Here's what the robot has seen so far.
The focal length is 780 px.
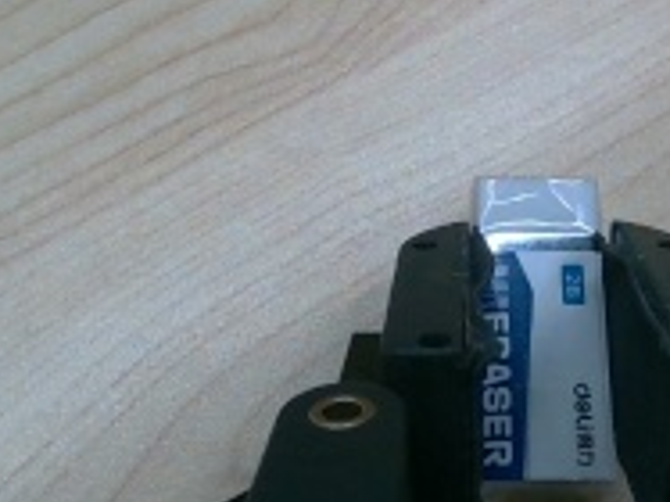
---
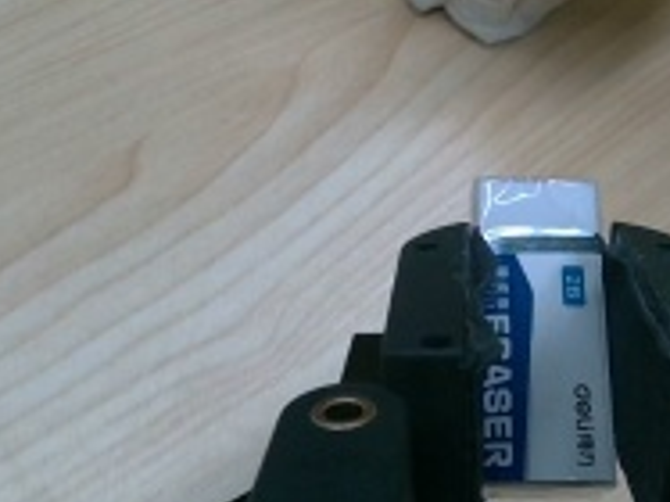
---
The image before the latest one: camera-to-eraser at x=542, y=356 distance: 8.7 centimeters.
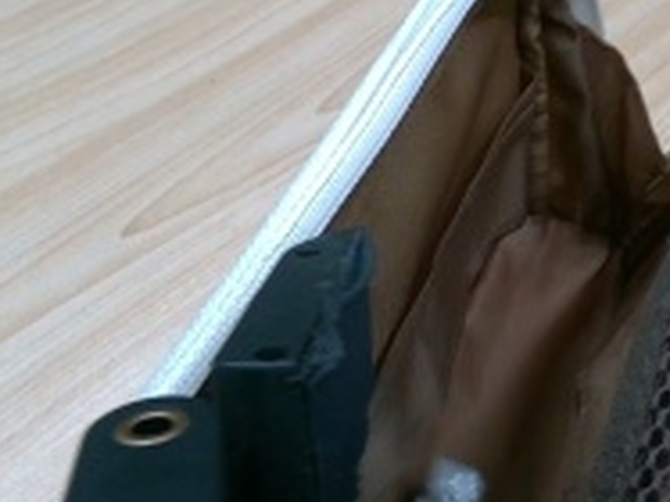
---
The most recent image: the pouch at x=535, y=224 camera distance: 21.6 centimeters.
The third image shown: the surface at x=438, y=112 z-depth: 14.8 centimeters.
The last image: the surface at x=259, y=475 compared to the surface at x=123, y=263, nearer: The surface at x=259, y=475.
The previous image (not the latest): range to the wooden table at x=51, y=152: 23.0 centimeters.
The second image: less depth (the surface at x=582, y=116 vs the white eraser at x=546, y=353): The white eraser at x=546, y=353.
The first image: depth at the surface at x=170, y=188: 12.8 centimeters.
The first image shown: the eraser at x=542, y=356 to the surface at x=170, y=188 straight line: 6.7 centimeters.
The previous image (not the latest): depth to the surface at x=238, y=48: 24.8 centimeters.
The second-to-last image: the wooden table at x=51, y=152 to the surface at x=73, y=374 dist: 6.8 centimeters.
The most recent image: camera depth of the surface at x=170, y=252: 24.1 centimeters.
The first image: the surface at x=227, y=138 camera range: 13.1 centimeters.
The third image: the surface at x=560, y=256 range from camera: 21.5 centimeters.
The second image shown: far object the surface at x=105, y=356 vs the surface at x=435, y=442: The surface at x=105, y=356.
